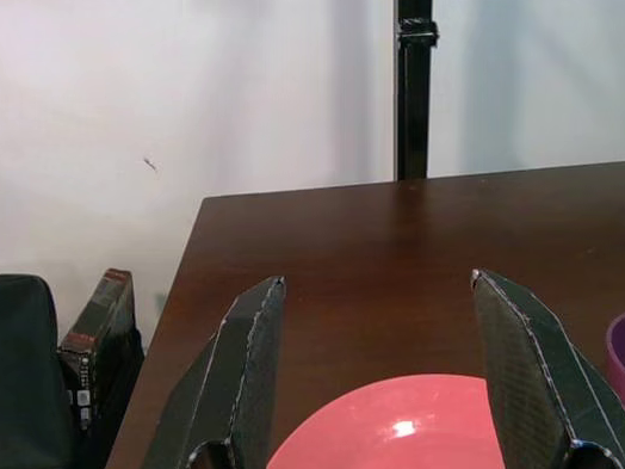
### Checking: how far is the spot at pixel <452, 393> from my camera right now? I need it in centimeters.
30.3 centimeters

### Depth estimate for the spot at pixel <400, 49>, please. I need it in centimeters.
68.7 centimeters

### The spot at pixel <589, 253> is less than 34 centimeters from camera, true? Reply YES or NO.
NO

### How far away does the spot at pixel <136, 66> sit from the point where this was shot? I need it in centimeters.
86.4 centimeters

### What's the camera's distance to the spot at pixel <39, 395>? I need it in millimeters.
794 millimeters

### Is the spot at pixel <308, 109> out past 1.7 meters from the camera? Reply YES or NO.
NO

